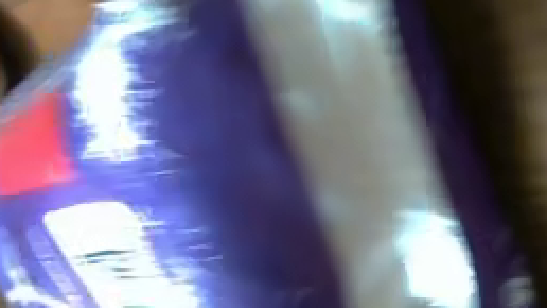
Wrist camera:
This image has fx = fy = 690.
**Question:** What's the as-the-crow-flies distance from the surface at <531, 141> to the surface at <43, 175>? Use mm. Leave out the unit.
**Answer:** 82

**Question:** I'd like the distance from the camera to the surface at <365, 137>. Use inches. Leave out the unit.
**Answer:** 3.9

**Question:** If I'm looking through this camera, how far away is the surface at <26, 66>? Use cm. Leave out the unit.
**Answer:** 24.4

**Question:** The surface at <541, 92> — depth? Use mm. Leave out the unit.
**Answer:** 98

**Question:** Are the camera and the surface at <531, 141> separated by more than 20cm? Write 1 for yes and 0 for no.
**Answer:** 0

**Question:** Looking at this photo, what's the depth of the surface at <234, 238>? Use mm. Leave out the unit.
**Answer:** 98

